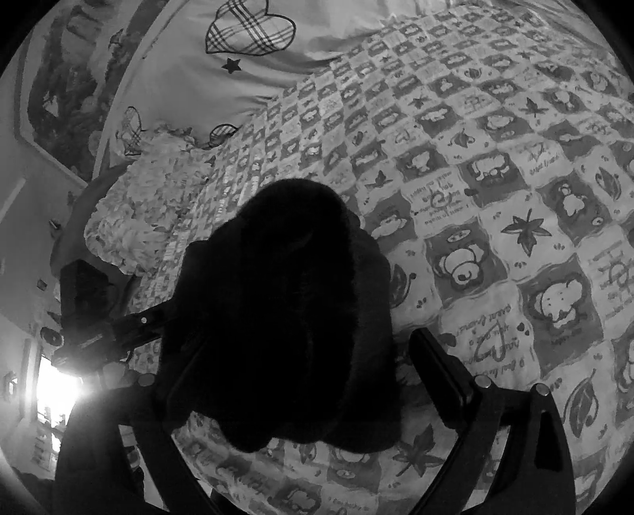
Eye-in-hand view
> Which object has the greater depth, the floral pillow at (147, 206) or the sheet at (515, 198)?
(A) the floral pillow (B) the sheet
A
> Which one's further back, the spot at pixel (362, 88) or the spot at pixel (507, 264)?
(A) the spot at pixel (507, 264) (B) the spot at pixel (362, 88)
B
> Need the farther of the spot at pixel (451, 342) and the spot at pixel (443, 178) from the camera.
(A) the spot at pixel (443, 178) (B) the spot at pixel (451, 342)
A
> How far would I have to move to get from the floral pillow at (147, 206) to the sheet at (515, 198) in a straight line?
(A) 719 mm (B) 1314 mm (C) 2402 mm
A
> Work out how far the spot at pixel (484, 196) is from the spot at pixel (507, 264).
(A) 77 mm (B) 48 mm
B
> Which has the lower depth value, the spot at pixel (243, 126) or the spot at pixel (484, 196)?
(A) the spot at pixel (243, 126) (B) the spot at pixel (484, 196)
B
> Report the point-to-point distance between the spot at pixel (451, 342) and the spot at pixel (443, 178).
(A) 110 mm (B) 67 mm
A
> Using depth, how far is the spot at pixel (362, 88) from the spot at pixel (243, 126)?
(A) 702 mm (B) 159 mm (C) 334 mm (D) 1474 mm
C
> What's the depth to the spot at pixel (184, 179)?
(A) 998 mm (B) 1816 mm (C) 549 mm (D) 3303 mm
C
